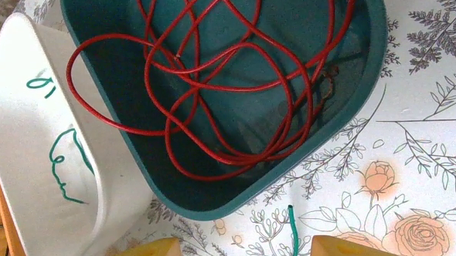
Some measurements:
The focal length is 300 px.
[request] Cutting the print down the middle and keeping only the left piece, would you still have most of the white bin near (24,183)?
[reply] Yes
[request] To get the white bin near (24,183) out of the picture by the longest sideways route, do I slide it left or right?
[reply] Right
